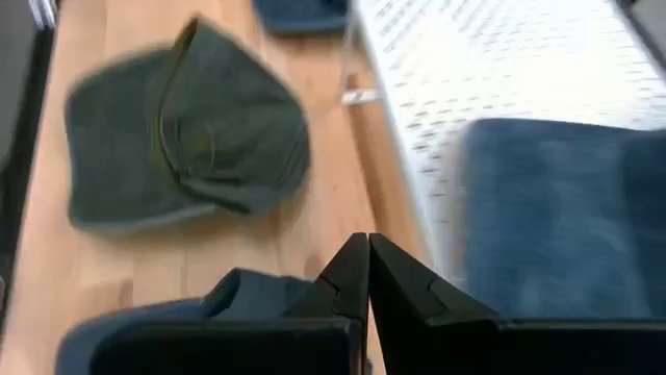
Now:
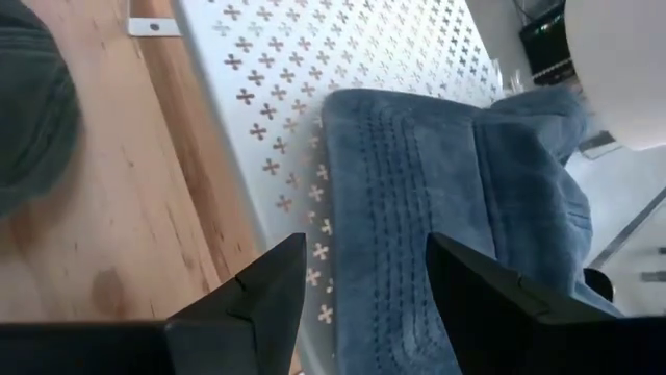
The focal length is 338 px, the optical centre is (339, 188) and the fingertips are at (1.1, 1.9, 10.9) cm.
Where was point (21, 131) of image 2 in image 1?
[282, 161]
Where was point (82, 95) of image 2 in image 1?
[312, 142]
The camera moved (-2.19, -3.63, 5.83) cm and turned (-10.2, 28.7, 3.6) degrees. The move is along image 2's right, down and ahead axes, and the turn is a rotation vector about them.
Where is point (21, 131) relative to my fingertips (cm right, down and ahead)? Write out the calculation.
Match in image 1: (282, 161)
Lens distortion: small, but the point shifts too little to triangulate reliably
Depth ≈ 19.1 cm
Right of the camera ≈ -18.2 cm
Down from the camera ≈ -3.2 cm
Offset = (right, down, depth) − fingertips = (-18.2, -3.2, 19.1) − (1.1, 1.9, 10.9) = (-19.3, -5.1, 8.2) cm
If I closed now, would that point be between the fingertips? no
